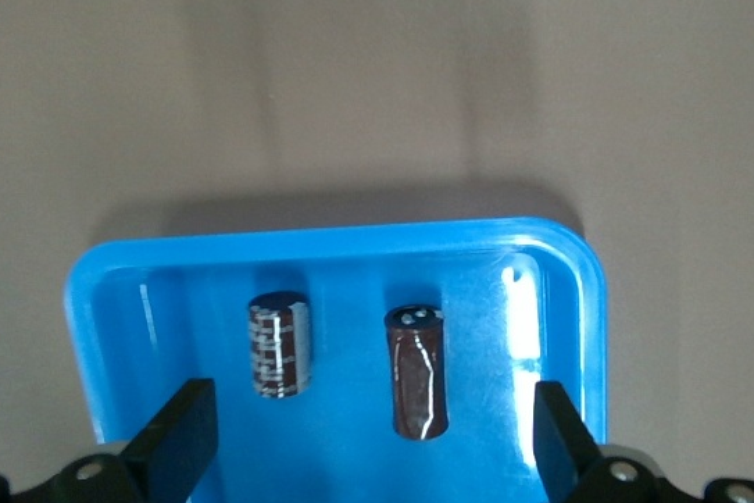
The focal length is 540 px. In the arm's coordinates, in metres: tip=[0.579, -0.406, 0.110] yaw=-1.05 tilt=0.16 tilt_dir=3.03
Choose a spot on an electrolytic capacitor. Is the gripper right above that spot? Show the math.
Electrolytic capacitor: at (279, 314)
Where the gripper would land: (409, 278)
Offset right in the image ≈ -0.061 m
Offset up in the image ≈ -0.009 m
Image right, in the arm's axes = (cos(yaw), sin(yaw)) = (cos(-1.05), sin(-1.05)) = (0.498, -0.867)
Image up, in the arm's axes = (-sin(yaw), cos(yaw)) = (0.867, 0.498)
Move = offset right × image right + offset up × image up = -0.061 × (0.498, -0.867) + (-0.009) × (0.867, 0.498) = (-0.038, 0.048) m
Target = tip + move = (0.579, -0.406) + (-0.038, 0.048) = (0.541, -0.358) m
Distance to move = √((-0.038)² + 0.048²) = 0.061 m
Lined up (within 0.02 m)? 0.061 ≥ 0.02, so no
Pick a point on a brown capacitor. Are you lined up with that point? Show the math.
Brown capacitor: at (414, 328)
Where the gripper would land: (409, 278)
Offset right in the image ≈ 0.005 m
Offset up in the image ≈ -0.013 m
Image right, in the arm's axes = (cos(yaw), sin(yaw)) = (cos(-1.05), sin(-1.05)) = (0.498, -0.867)
Image up, in the arm's axes = (-sin(yaw), cos(yaw)) = (0.867, 0.498)
Move = offset right × image right + offset up × image up = 0.005 × (0.498, -0.867) + (-0.013) × (0.867, 0.498) = (-0.009, -0.011) m
Target = tip + move = (0.579, -0.406) + (-0.009, -0.011) = (0.570, -0.417) m
Distance to move = √((-0.009)² + (-0.011)²) = 0.014 m
Lined up (within 0.02 m)? 0.014 < 0.02, so yes
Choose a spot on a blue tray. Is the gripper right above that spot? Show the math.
Blue tray: at (315, 460)
Where the gripper would land: (409, 278)
Offset right in the image ≈ -0.056 m
Offset up in the image ≈ -0.112 m
Image right, in the arm's axes = (cos(yaw), sin(yaw)) = (cos(-1.05), sin(-1.05)) = (0.498, -0.867)
Image up, in the arm's axes = (-sin(yaw), cos(yaw)) = (0.867, 0.498)
Move = offset right × image right + offset up × image up = -0.056 × (0.498, -0.867) + (-0.112) × (0.867, 0.498) = (-0.125, -0.007) m
Target = tip + move = (0.579, -0.406) + (-0.125, -0.007) = (0.454, -0.413) m
Distance to move = √((-0.125)² + (-0.007)²) = 0.125 m
Lined up (within 0.02 m)? 0.125 ≥ 0.02, so no
